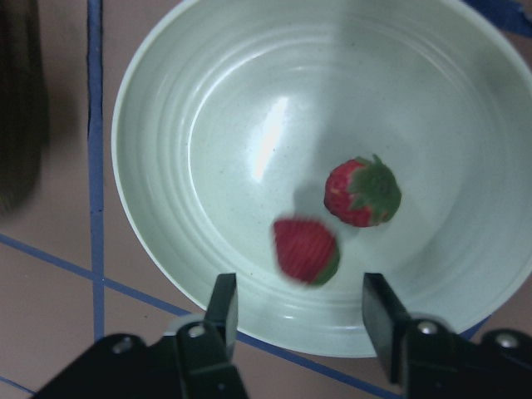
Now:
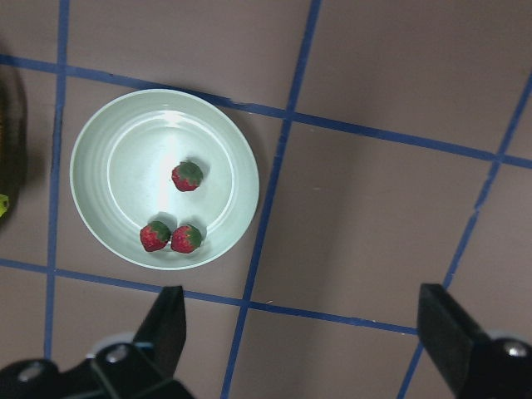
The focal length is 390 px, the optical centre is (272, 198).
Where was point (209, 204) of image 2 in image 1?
[386, 245]
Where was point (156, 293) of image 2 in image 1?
[255, 346]
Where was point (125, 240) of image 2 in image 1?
[211, 272]
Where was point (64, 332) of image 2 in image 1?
hidden
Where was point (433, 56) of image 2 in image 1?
out of view
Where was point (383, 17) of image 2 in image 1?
out of view
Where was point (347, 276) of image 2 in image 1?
out of view
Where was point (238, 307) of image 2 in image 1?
out of view
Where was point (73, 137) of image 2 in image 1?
[126, 66]
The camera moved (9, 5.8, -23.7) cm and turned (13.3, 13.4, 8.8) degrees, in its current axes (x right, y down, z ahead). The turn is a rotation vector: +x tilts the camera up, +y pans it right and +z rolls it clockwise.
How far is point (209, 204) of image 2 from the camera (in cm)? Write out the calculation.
Match in image 1: (386, 245)
Lens distortion: small
Corrected for the turn = (386, 245) rotated by (-13.3, -13.4, -8.8) degrees = (308, 325)
Shift in y = 325 - 204 = 121 px
Pixels from centre = 325 - 198 = 127 px
Depth = (focal length * move down - pixels from centre * move ahead) / shift = (390 * 5.8 - 127 * (-23.7)) / 121 = (2262 - (-3009.9)) / 121 = 5271.9 / 121 = 43.6 cm
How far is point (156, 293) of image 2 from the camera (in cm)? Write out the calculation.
Match in image 1: (255, 346)
Lens distortion: small
Corrected for the turn = (255, 346) rotated by (-13.3, -13.4, -8.8) degrees = (187, 478)
Shift in y = 478 - 293 = 185 px
Pixels from centre = 478 - 198 = 280 px
Depth = (focal length * move down - pixels from centre * move ahead) / shift = (390 * 5.8 - 280 * (-23.7)) / 185 = (2262 - (-6636)) / 185 = 8898 / 185 = 48.1 cm
